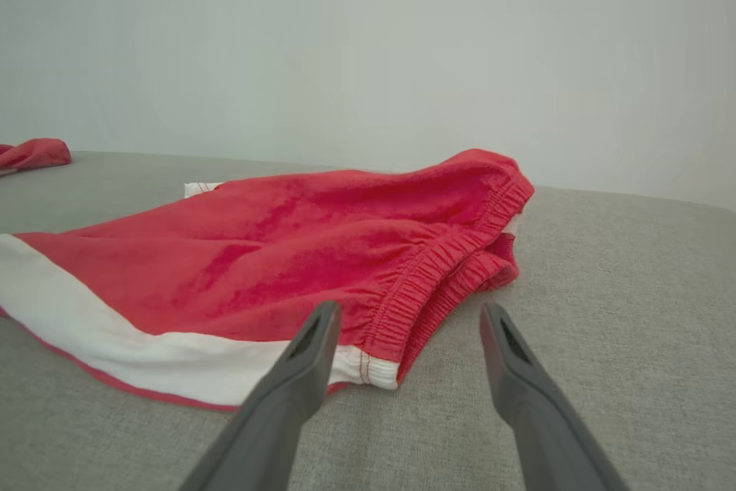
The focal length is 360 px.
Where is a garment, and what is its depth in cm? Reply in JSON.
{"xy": [169, 293], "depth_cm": 18.8}
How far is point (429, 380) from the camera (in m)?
0.17
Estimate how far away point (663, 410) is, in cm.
16.8
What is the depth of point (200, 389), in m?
0.16
